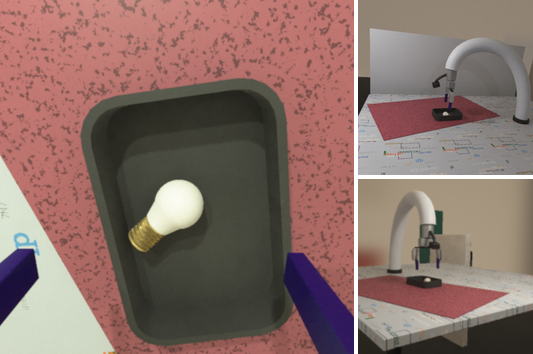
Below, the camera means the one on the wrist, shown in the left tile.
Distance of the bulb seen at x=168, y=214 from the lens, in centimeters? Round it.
Seen from the camera, the bulb seen at x=168, y=214 lies at a depth of 15 centimeters.
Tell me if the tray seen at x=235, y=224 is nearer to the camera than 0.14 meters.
no
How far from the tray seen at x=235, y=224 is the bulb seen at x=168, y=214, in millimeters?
The 3D distance between the bulb seen at x=168, y=214 and the tray seen at x=235, y=224 comes to 54 millimeters.
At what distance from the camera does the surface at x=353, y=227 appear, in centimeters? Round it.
Looking through the camera, the surface at x=353, y=227 is about 18 centimeters away.
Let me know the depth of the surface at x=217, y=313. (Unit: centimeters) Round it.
The surface at x=217, y=313 is at a depth of 19 centimeters.
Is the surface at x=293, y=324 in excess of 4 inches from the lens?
yes
